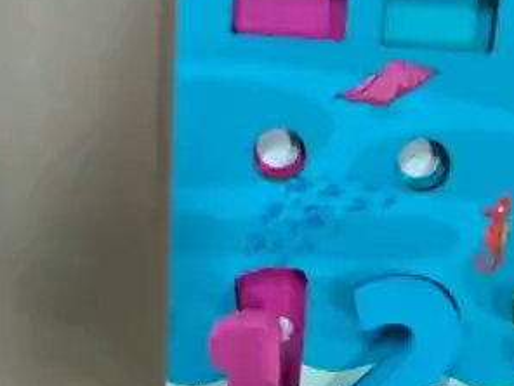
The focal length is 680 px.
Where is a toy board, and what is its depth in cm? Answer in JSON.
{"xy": [511, 171], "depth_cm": 15.0}
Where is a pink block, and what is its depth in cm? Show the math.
Location: (303, 6)
Edges: (233, 0), (346, 8)
Span in pixels = √((346 - 233)² + (8 - 0)²) = 113 px
True span ≈ 2.4 cm
Distance from the camera = focal length · true span / span in pixels = 680 · 2.4 / 113 = 14.4 cm
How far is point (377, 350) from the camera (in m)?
0.158
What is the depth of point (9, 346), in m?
0.164
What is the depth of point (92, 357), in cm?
16.5
